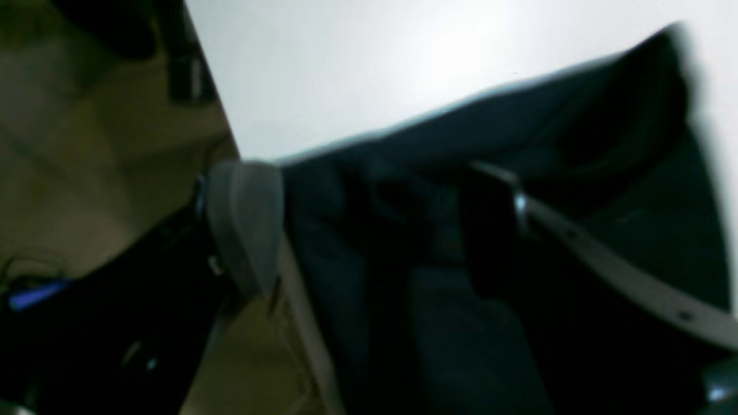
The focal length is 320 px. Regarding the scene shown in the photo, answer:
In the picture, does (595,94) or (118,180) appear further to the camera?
(118,180)

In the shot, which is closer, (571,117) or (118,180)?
(571,117)

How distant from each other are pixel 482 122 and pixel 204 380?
41.54 inches

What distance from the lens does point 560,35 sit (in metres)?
0.20

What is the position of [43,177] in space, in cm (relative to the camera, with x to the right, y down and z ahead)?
(-85.7, -8.1, 81.8)

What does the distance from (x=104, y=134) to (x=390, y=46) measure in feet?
3.17

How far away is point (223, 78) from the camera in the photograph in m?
0.18

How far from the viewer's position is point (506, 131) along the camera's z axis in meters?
0.19

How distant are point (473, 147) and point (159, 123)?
3.032 feet

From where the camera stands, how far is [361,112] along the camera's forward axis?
186 millimetres

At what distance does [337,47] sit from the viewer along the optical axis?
183mm

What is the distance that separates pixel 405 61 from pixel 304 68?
59 mm

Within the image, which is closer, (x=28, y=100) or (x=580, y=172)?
(x=580, y=172)

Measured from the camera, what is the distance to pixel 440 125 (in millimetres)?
189

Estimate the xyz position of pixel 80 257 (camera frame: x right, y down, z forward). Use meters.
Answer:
(-0.779, 0.133, 0.843)

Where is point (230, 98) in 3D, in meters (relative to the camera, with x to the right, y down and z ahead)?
(-0.078, -0.062, 0.179)

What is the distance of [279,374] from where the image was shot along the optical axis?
36.78 inches

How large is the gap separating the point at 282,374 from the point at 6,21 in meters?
1.19

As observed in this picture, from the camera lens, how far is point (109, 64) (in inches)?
32.15

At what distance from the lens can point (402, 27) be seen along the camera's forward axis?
0.19m

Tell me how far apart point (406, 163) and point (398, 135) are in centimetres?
1.8
